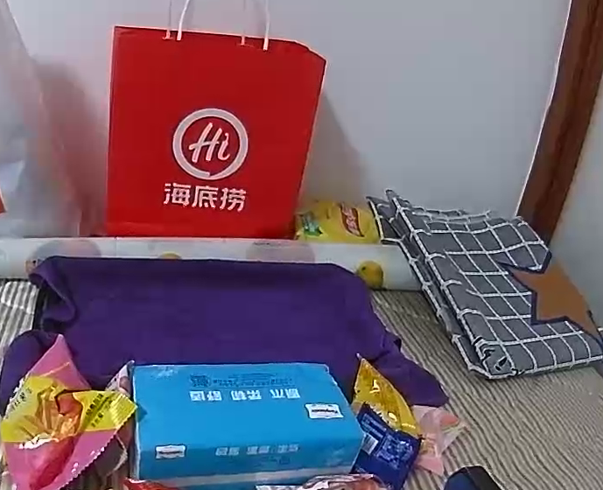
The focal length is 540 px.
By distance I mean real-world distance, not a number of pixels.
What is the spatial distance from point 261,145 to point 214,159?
5.6cm

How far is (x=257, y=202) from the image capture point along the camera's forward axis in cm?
64.6

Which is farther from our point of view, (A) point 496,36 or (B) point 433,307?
(A) point 496,36

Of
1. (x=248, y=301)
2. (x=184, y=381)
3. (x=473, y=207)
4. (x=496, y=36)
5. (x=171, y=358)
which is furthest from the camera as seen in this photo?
(x=473, y=207)

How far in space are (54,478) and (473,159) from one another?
0.764 meters

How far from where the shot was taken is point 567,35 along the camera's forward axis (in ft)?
2.542

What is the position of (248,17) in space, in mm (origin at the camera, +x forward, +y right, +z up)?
(649, -58, 295)

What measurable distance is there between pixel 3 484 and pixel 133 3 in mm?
553

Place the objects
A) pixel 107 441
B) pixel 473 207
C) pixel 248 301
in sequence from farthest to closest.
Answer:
pixel 473 207, pixel 248 301, pixel 107 441

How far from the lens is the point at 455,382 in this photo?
53.9 cm

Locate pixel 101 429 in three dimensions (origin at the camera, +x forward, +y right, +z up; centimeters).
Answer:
(30.4, -12.3, -11.4)

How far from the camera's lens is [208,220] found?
2.102 ft

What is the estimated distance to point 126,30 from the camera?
21.60 inches

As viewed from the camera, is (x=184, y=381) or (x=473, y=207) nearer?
(x=184, y=381)

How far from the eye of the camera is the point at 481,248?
75.4 centimetres

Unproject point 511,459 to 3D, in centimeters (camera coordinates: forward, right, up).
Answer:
(44.3, 20.0, -18.9)

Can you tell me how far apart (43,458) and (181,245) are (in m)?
0.329

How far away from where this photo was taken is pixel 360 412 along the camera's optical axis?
40.5cm

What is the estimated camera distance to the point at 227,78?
56.8 centimetres

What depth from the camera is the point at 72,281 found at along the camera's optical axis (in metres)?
0.535

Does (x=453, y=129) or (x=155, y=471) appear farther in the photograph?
(x=453, y=129)

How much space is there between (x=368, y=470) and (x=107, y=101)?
534 mm

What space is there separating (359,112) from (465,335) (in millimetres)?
348
